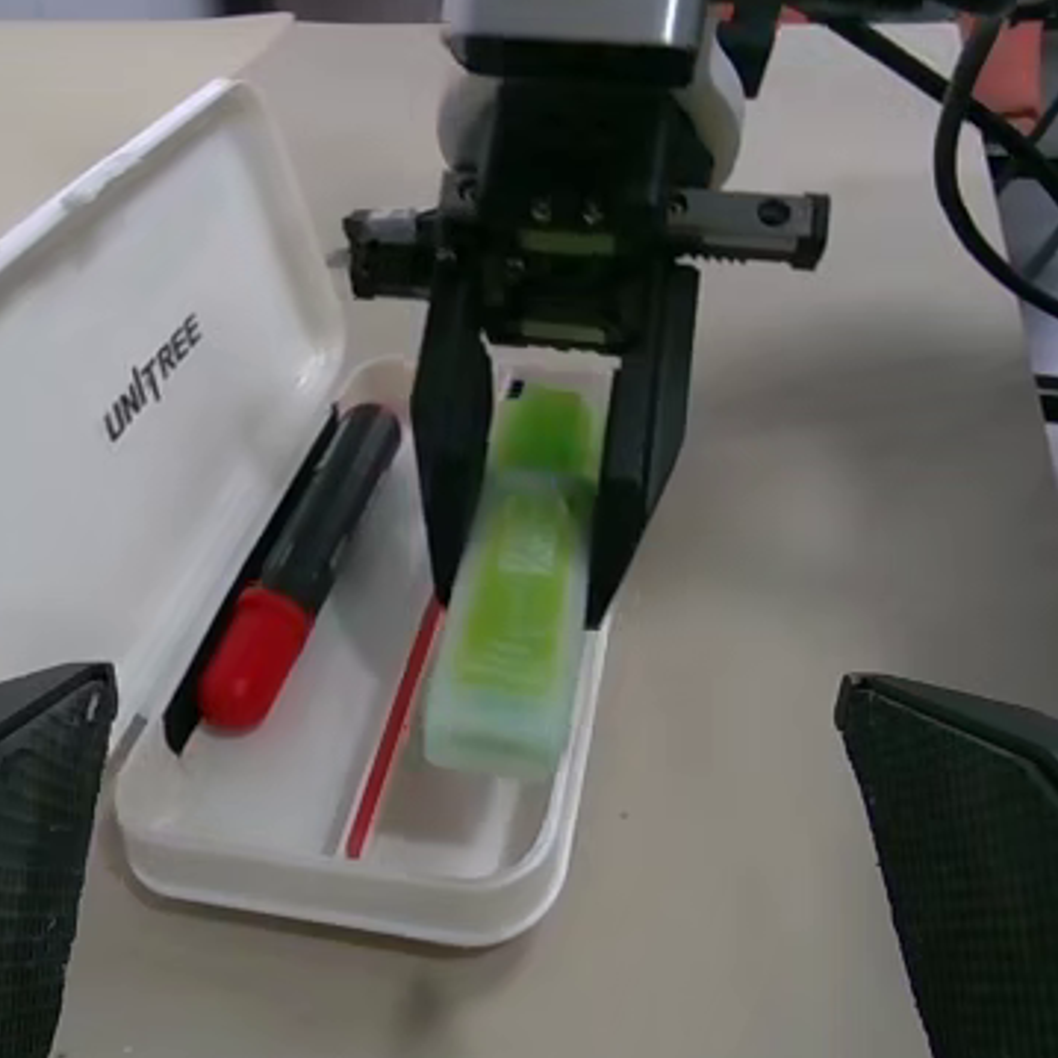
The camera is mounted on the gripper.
width of the green marker @ x=514, y=587 = 2.5 cm
distance from the red marker @ x=293, y=582 to the green marker @ x=514, y=587 = 6.9 cm
